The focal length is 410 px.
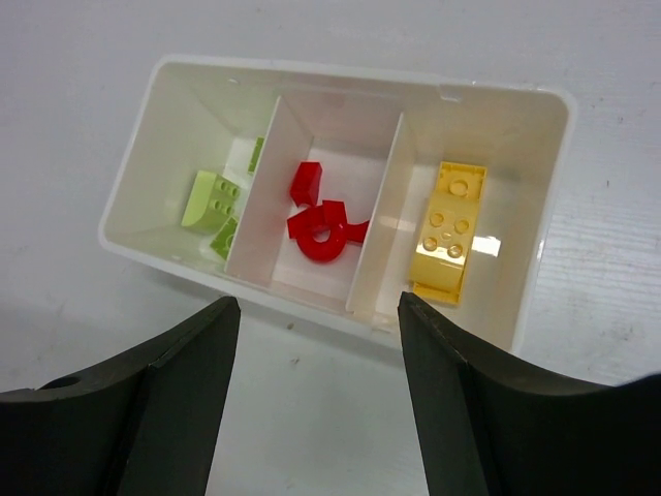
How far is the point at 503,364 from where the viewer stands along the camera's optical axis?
0.083 metres

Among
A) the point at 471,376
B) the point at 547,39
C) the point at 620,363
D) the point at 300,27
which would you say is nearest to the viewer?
the point at 471,376

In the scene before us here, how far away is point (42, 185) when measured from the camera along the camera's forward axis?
44.0cm

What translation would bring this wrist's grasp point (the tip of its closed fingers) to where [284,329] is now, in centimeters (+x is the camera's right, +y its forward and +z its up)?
(-3.2, 16.9, -4.2)

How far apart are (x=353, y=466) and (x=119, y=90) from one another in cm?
42.5

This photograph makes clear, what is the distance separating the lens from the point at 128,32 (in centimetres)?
43.7

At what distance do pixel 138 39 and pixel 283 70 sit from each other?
0.279 metres

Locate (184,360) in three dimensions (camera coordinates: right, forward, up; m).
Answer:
(-0.035, 0.096, -0.026)

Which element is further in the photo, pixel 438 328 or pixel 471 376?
pixel 438 328

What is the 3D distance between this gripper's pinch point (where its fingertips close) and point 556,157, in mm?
135

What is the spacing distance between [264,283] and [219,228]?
0.219ft

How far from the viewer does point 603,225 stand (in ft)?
0.851

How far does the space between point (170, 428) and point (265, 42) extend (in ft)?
1.205

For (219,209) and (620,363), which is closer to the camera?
(620,363)

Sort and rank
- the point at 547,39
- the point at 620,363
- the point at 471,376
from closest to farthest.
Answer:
the point at 471,376 < the point at 620,363 < the point at 547,39

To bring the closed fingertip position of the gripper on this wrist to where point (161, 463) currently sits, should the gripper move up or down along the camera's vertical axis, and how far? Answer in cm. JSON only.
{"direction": "down", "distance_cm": 2.5}

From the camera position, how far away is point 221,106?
12.58 inches

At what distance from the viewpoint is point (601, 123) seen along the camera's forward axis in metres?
0.270

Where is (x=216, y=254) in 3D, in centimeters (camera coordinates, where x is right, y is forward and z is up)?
(-9.8, 34.5, -0.3)

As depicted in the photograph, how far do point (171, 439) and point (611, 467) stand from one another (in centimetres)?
8.1

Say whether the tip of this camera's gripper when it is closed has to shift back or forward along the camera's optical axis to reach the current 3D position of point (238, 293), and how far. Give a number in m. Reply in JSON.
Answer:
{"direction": "forward", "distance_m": 0.080}

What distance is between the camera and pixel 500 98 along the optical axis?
0.691 ft

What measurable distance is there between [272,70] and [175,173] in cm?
11.7

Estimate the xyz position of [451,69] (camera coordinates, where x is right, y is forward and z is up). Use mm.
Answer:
(91, 311, 139)

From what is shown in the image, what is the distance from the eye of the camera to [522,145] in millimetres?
245

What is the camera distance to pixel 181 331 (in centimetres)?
10.7

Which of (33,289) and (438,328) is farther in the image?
(33,289)
